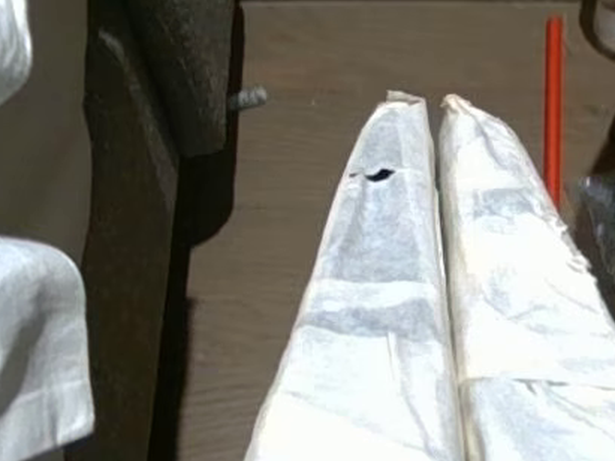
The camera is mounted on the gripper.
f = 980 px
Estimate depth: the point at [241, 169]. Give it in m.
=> 0.863
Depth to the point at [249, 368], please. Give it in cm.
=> 77.3
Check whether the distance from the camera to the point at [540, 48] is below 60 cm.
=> no
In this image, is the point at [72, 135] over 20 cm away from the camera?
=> yes
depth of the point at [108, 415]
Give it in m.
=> 0.533
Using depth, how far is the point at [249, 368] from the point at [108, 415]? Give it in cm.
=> 24.8
